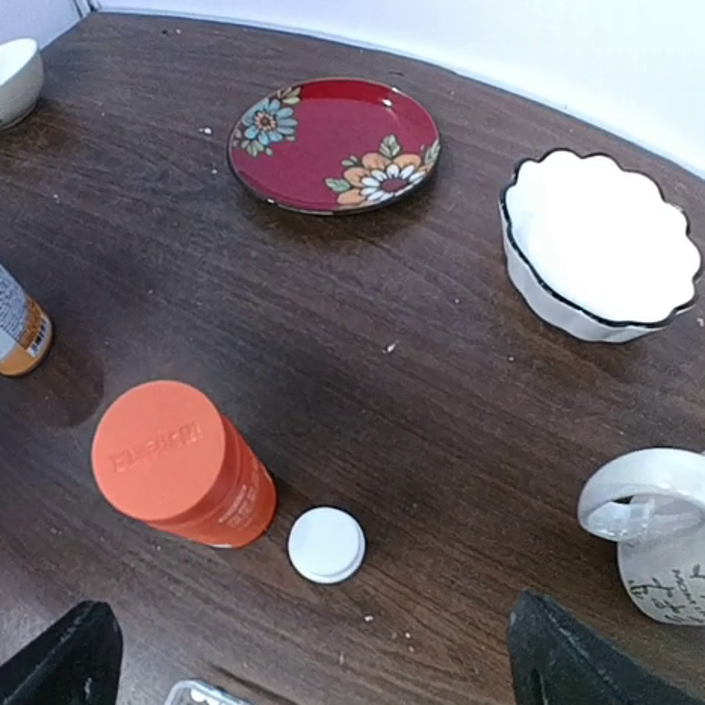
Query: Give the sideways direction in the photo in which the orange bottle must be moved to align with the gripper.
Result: right
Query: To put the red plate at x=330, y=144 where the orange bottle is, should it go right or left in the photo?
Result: left
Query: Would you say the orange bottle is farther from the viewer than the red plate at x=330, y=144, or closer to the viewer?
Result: closer
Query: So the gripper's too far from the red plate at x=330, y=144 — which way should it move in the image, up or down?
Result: up
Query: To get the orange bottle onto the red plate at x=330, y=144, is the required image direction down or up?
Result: up
